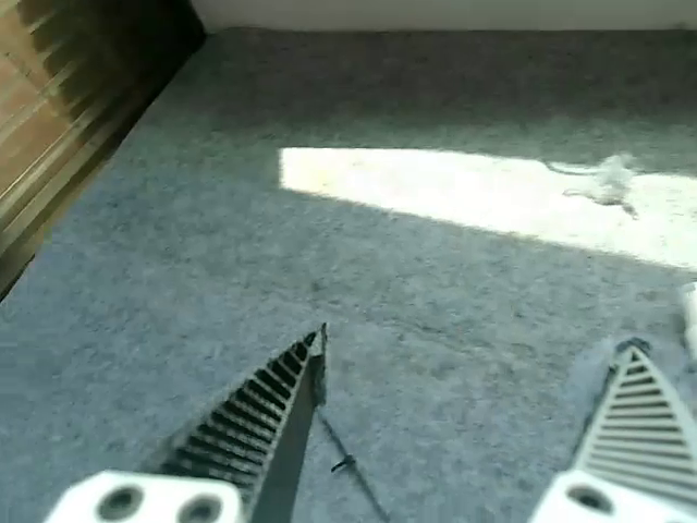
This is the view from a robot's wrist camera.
Tell me the distance between the camera and the spot at pixel [279, 98]. Report lengths in centimetres. Roughly is fine. Just the number. Answer: 46
Estimate the true distance between the spot at pixel [682, 113] and the spot at pixel [183, 421]. Report lengths in centimetres. Roughly is fine. Just the number. Answer: 38
How far is the spot at pixel [218, 92] from me, looking through this camera (centimetres)? Roughly is fine. Just the number. Answer: 50
how far apart the spot at pixel [218, 92] and the spot at pixel [326, 53]
Report lengths in centimetres. Roughly is fine. Just the number. Answer: 12
What distance is there between the spot at pixel [279, 98] and the spot at pixel [164, 185] (centimetres)? Roughly is fine. Just the number. Answer: 13
What's the distance from my viewpoint to the spot at pixel [637, 243] (centimetres)? Roughly is fine. Just the number. Answer: 28
